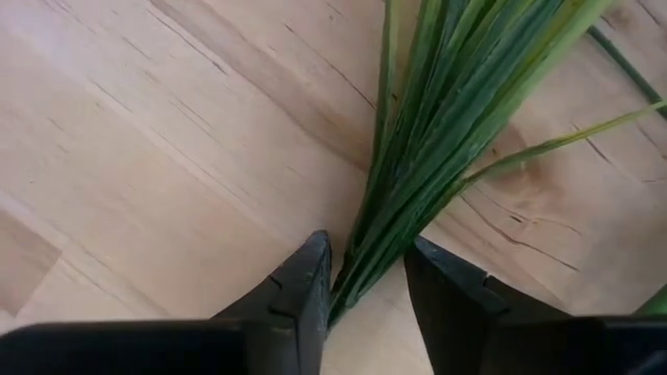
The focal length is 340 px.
- How much distance separates the camera from the stem seen at [364, 265]? Answer in a sentence.
- It's about 0.095 meters away.
- What depth would a depth sensor at the camera report for point [633, 101]? Tell me briefly.
- Roughly 0.091 meters from the viewpoint.
- In this picture, how far from the camera is point [562, 200]? Tell me briefly.
- Approximately 0.096 meters.
- How far away does point [418, 76] sit from the point where this was shot? Answer in a sentence.
- The camera is 0.087 meters from point [418, 76].
- distance camera point [493, 250]
Answer in a sentence.
- The depth is 0.098 meters.
- How far would I have to move to get from point [562, 200] to the stem seen at [364, 265] in a straight line? Tell me briefly.
- Close to 0.060 meters.
